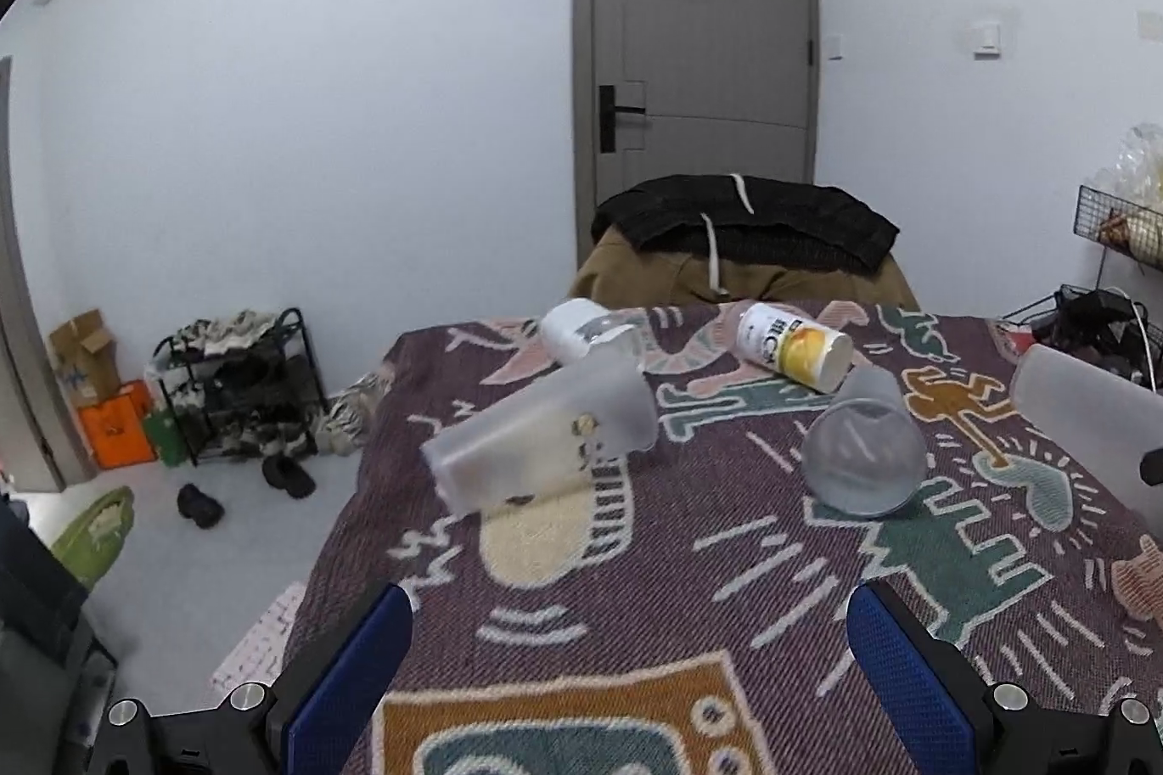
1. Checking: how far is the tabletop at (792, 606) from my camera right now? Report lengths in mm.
278 mm
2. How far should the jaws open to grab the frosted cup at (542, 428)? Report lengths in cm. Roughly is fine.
8 cm
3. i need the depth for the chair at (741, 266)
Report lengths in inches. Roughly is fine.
31 in
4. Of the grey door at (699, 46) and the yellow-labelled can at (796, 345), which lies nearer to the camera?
The yellow-labelled can
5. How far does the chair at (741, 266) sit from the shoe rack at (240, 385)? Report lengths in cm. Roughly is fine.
168 cm
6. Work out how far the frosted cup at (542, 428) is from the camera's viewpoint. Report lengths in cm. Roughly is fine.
34 cm
